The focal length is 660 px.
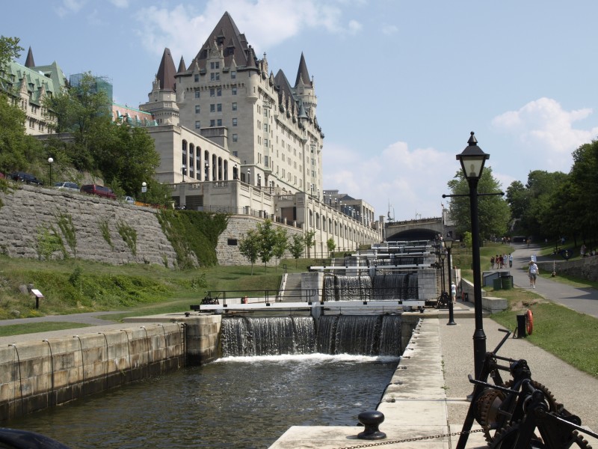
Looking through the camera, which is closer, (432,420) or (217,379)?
(432,420)

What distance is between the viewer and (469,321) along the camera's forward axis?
93.0 ft

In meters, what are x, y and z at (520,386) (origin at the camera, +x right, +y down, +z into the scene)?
(2.15, 1.57, 6.43)

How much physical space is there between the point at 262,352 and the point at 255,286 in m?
18.8

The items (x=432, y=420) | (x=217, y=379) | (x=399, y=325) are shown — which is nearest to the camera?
(x=432, y=420)

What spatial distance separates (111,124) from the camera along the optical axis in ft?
243

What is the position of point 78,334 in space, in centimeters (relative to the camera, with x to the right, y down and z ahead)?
(-654, 328, 1966)

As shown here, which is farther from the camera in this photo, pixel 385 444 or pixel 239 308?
pixel 239 308

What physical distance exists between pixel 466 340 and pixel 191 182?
61.2m

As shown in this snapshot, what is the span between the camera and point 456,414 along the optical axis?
1001 centimetres

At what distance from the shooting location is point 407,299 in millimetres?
41812

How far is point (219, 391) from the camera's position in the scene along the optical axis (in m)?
19.6

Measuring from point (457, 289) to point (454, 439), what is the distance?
134 ft

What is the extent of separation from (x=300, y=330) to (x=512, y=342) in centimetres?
1159

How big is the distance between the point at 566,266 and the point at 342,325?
34.1 m

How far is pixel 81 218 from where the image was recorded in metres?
48.7

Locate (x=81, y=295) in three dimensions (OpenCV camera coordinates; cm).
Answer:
(-1165, 378, 3538)

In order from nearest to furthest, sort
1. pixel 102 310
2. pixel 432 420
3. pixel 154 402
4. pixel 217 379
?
1. pixel 432 420
2. pixel 154 402
3. pixel 217 379
4. pixel 102 310

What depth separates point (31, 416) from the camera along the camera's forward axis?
16562 millimetres

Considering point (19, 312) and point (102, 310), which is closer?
point (19, 312)

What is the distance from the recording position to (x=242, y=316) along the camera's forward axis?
100 feet

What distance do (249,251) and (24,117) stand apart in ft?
77.8

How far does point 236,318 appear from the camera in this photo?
29750mm
